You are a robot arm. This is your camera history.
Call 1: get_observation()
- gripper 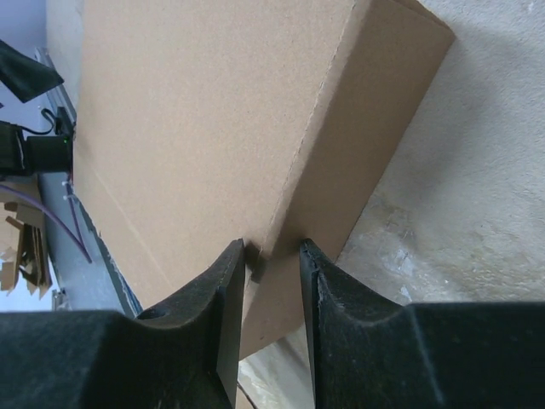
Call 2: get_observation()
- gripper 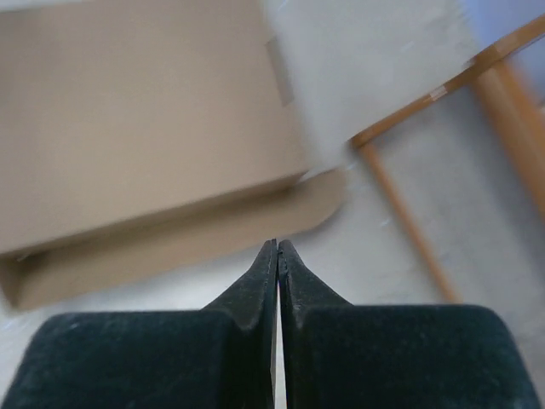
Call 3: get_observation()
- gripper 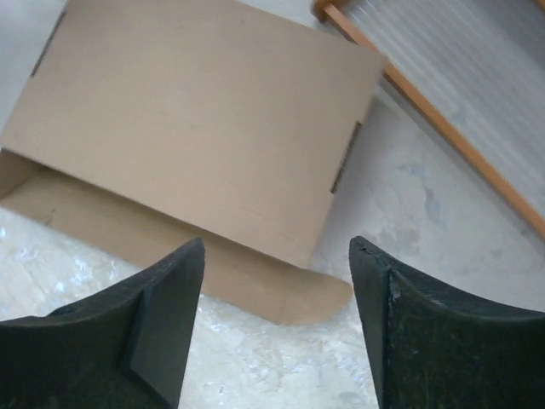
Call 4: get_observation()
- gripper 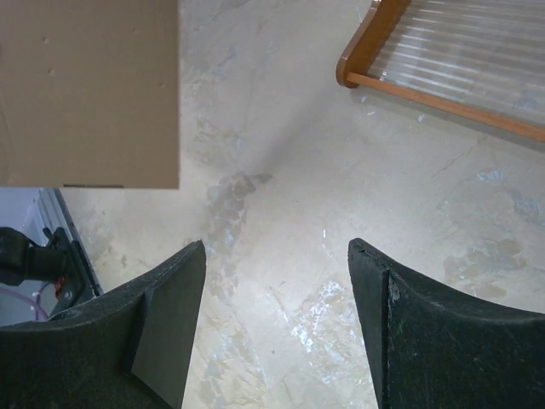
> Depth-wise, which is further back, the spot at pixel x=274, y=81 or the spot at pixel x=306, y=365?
spot at pixel x=274, y=81
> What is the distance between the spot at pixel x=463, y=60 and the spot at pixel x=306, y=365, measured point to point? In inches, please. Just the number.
13
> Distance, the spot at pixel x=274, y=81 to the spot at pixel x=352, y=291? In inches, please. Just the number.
12
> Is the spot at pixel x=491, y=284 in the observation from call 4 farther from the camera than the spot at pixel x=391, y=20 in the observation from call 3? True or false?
False.
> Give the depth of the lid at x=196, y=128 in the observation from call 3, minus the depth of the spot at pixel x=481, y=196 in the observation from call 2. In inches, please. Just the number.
-5
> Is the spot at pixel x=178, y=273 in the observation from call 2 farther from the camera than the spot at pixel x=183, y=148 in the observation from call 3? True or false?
True.
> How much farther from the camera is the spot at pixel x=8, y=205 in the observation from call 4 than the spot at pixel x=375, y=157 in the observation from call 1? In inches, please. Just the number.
26
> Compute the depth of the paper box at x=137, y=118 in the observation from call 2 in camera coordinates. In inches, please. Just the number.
10
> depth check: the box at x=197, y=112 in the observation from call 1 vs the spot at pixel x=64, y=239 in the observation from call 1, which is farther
spot at pixel x=64, y=239 in the observation from call 1
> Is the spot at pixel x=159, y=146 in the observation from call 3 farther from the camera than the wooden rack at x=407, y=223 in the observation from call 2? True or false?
False.
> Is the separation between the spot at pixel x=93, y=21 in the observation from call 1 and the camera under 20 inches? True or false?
True.
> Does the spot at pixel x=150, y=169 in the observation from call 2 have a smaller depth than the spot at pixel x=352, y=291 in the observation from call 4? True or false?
True.
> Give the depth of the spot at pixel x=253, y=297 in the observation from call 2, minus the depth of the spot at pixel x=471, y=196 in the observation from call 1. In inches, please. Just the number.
-2
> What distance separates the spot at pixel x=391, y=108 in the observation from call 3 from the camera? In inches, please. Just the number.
13
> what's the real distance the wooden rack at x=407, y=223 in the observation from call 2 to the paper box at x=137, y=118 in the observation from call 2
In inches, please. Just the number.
11
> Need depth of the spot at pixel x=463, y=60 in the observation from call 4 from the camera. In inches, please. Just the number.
13
